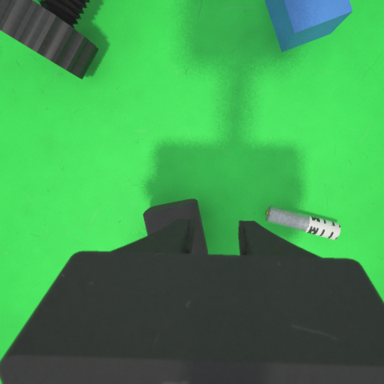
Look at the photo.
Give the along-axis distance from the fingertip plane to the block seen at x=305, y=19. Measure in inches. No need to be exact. 2 in.
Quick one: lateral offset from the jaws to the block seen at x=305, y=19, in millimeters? Right: 43 mm.
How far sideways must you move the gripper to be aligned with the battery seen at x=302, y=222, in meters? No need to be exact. Right: 0.05 m.
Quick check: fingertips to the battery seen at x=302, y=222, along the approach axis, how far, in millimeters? 42 mm.
